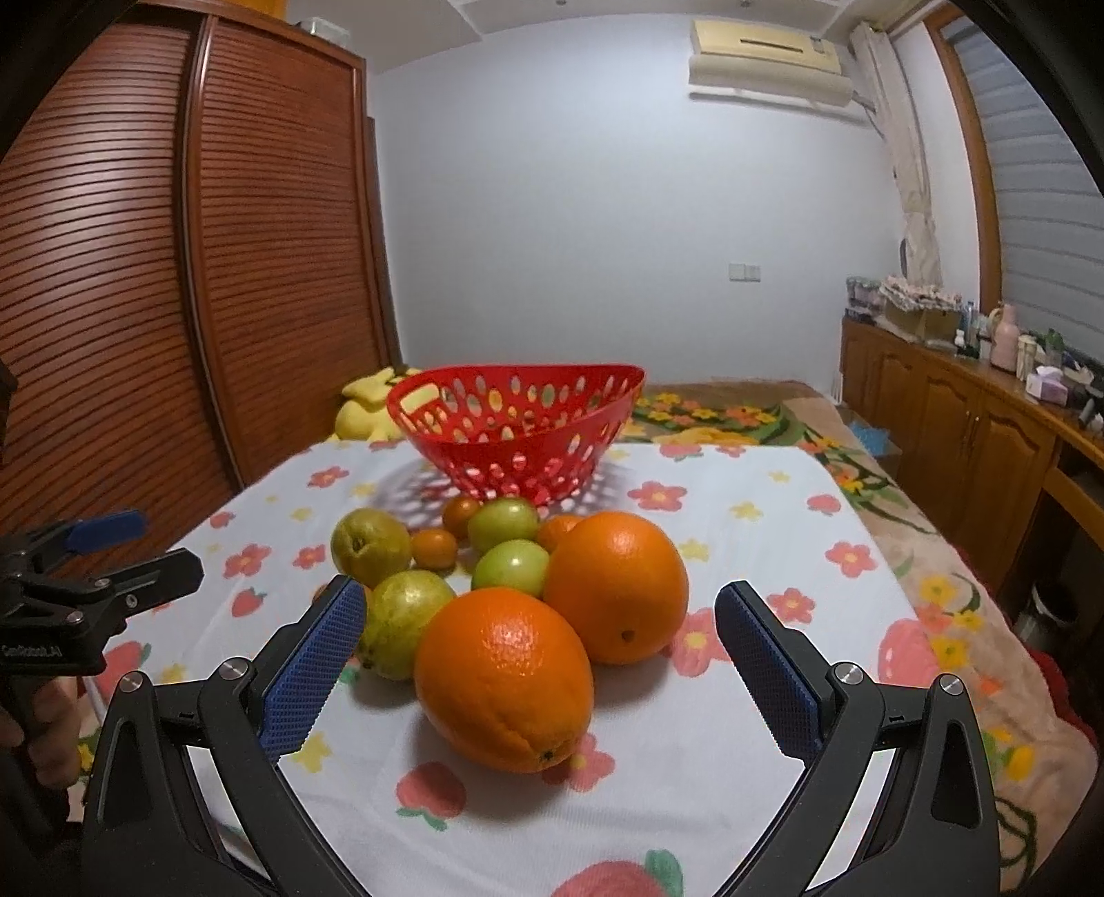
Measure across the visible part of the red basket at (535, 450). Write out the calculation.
True span ≈ 16.7 cm
Edge pixels: (406, 435), (617, 435)
Span in pixels = 617 − 406 = 211 px
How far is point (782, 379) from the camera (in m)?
2.049
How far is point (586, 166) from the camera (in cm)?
179.0
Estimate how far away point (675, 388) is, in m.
1.488
